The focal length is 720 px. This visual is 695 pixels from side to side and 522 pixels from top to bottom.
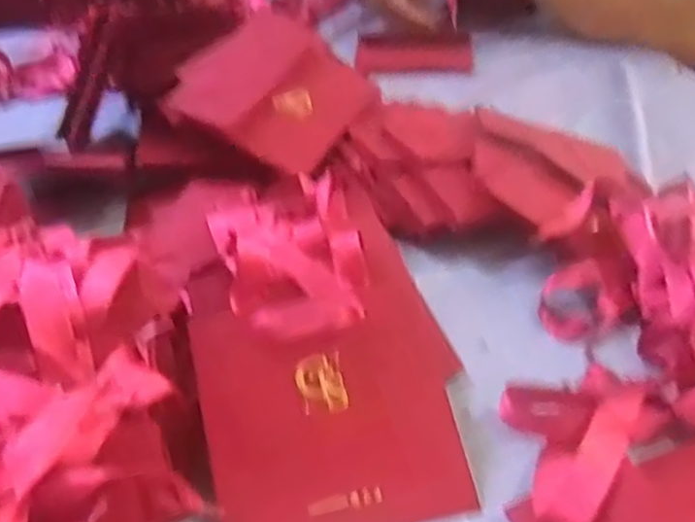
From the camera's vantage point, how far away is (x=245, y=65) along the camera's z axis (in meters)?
0.663

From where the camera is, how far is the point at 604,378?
0.459m

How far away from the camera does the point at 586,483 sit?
367mm

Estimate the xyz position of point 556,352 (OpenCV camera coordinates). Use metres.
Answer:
(0.139, 0.062, 0.489)

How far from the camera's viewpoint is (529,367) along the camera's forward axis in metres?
0.487

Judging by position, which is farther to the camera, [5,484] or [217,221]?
[217,221]

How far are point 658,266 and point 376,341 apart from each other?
0.215 m

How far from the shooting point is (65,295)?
0.364 metres

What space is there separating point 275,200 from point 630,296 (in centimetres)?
26.8

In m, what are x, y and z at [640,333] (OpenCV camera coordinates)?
(0.195, 0.050, 0.494)

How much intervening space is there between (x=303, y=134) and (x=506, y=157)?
0.174 meters

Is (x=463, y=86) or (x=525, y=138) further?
(x=463, y=86)

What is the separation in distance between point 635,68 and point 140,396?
0.739 metres

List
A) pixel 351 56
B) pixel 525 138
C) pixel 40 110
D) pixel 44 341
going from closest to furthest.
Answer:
pixel 44 341
pixel 525 138
pixel 40 110
pixel 351 56

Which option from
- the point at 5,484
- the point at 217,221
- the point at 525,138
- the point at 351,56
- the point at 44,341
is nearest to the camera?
the point at 5,484

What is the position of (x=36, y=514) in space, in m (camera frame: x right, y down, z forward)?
(-0.132, 0.107, 0.291)

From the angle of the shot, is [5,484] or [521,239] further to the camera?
[521,239]

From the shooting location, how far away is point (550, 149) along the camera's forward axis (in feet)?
2.015

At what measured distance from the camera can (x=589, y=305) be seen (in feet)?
1.709

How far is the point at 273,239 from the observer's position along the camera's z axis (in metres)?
0.478

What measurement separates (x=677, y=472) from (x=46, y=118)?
74.2 cm

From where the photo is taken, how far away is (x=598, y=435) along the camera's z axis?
0.386 metres

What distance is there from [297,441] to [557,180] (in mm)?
316
